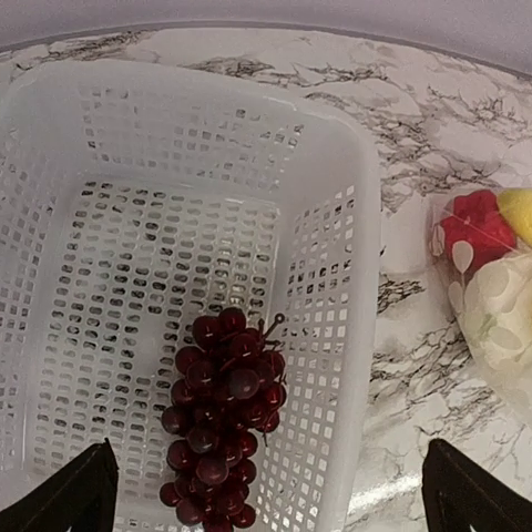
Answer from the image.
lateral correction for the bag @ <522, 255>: right
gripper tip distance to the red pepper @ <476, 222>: 29.8 cm
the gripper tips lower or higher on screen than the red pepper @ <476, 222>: lower
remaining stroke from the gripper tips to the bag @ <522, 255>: 19.0 cm
